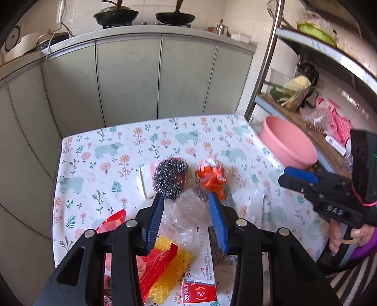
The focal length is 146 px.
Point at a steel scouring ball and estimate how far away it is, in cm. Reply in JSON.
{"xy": [170, 177], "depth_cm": 18.2}
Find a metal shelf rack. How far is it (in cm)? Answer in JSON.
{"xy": [266, 61], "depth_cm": 49.7}
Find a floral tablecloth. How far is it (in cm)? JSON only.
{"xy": [122, 146], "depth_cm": 28.9}
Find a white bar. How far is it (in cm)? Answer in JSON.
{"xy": [147, 181], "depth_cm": 21.5}
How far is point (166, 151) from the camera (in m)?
0.298
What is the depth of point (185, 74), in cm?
88.1
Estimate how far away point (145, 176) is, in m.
0.215
